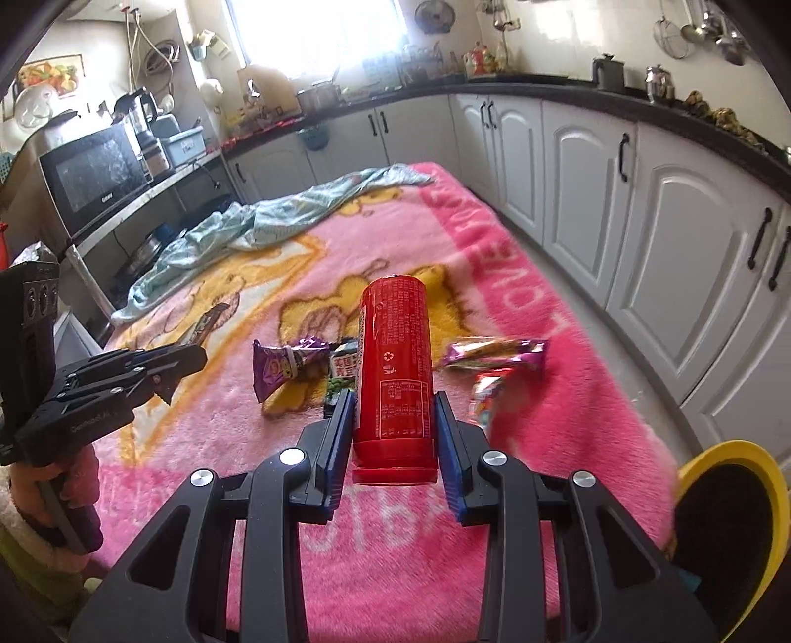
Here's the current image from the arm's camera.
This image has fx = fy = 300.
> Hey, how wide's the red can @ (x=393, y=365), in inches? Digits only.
1.2
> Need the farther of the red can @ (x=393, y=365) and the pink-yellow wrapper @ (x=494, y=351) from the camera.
pink-yellow wrapper
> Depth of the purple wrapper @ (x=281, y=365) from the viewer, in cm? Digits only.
25.9
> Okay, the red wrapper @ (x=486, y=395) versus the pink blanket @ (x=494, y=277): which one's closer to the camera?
red wrapper
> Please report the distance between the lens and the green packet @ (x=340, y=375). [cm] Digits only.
24.5
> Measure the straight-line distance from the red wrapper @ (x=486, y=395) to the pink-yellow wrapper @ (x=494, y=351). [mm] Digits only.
43
